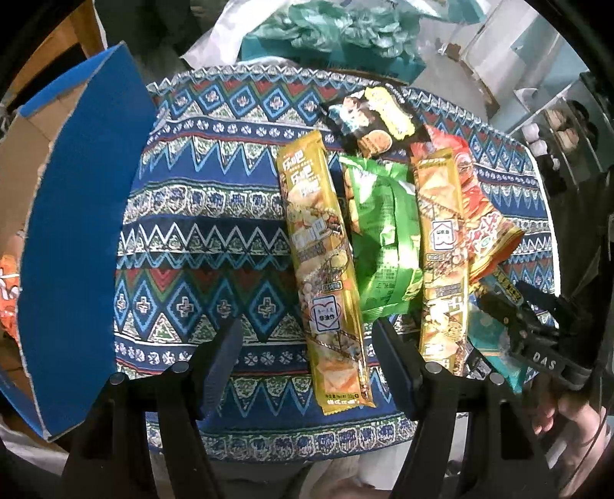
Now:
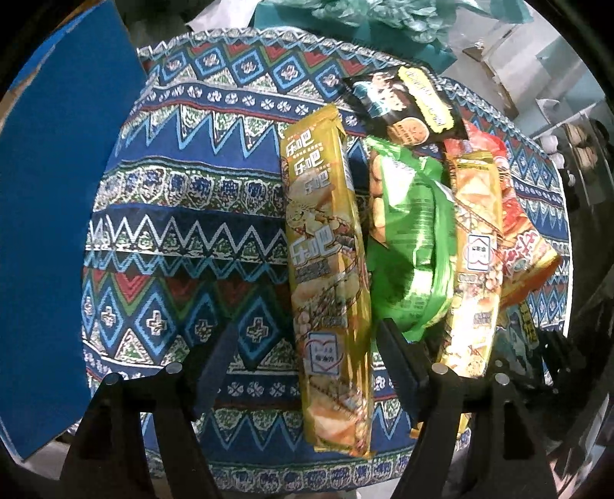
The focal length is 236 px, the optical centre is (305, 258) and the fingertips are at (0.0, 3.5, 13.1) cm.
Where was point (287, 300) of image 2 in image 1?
[289, 281]
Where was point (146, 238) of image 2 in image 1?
[174, 240]
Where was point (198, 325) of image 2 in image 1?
[220, 305]
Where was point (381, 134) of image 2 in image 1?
[353, 147]
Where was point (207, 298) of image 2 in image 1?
[226, 283]
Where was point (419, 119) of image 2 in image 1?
[383, 130]
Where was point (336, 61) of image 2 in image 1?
[313, 89]
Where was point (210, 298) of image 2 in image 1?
[228, 283]
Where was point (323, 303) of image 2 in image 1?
[321, 274]
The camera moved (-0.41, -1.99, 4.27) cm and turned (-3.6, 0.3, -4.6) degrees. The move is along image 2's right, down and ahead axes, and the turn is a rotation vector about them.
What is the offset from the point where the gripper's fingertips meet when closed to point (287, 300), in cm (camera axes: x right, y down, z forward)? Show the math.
Match in image 1: (289, 281)
Lens distortion: small
With the camera's turn undone = (289, 281) rotated by (3.6, -0.3, 4.6) degrees = (287, 265)
Parallax in y = 265 - 300 = -35 px
Pixels from centre = 265 - 258 = 7 px
Depth = (focal length × move down - pixels from centre × move ahead) / parallax = (236 × (-1.99) - 7 × 4.27) / (-35) = (-469.64 - 29.89) / (-35) = -499.53 / (-35) = 14.3 cm
Right of the camera = (x - centre x) × depth / focal length = (287 - 305) × 14.3 / 236 = -1.1 cm
Down from the camera = (y - centre y) × depth / focal length = (300 - 258) × 14.3 / 236 = 2.5 cm
From the fingertips = (right, down, depth) - fingertips = (-1.1, 2.5, 14.3) - (0.0, 3.5, 13.1) = (-1.1, -1.0, 1.2) cm
Is that point where the fingertips would close? maybe
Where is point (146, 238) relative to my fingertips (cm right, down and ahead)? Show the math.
Match in image 1: (174, 240)
Lens distortion: too large to triangulate
Estimated depth ≈ 11.9 cm
Right of the camera ≈ -9.7 cm
Down from the camera ≈ -1.2 cm
From the fingertips = (right, down, depth) - fingertips = (-9.7, -1.2, 11.9) - (0.0, 3.5, 13.1) = (-9.7, -4.7, -1.2) cm
Is that point where the fingertips would close? no
